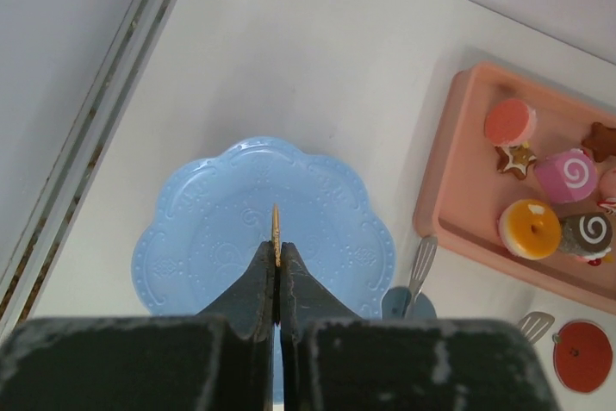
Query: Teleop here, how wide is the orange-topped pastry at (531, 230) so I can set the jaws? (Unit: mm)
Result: 70 millimeters
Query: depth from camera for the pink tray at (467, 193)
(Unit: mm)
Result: 454 millimeters
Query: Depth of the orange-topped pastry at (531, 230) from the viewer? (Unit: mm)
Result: 421 millimeters
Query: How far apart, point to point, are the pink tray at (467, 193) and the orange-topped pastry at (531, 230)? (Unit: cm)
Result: 7.9 centimeters
